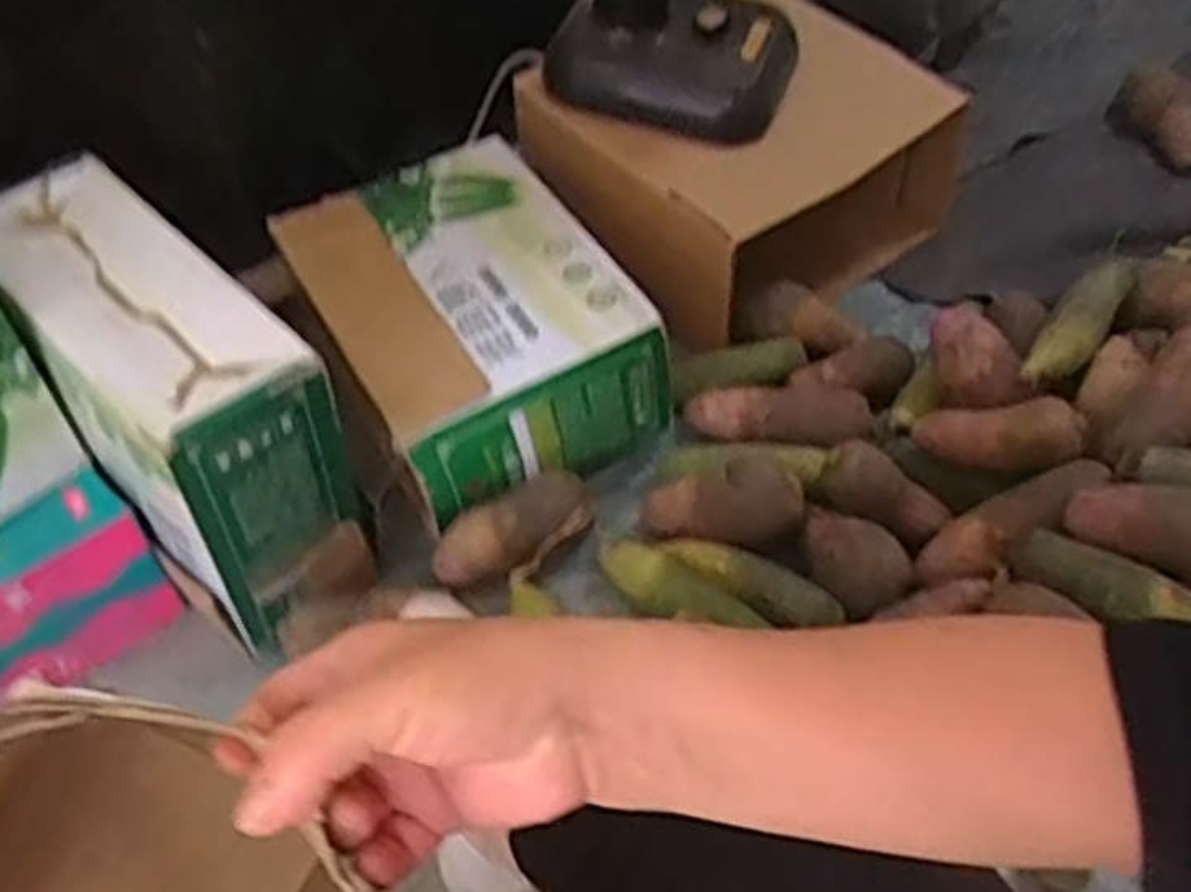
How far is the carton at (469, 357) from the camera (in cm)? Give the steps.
Endpoints: (411, 166), (584, 475)
Real size ≈ 34.2 cm
Size in the image = sqrt((584 - 411)^2 + (475 - 166)^2) = 354 px
Focal length ≈ 1110 px
Depth = focal length * real size / size in the image = 1110 * 34.2 / 354 = 107.2 cm
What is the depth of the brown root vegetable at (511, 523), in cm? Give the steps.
Endpoints: (432, 571), (587, 494)
Real size ≈ 15.7 cm
Size in the image = sqrt((587 - 432)^2 + (571 - 494)^2) = 173 px
Depth = focal length * real size / size in the image = 1110 * 15.7 / 173 = 100.7 cm
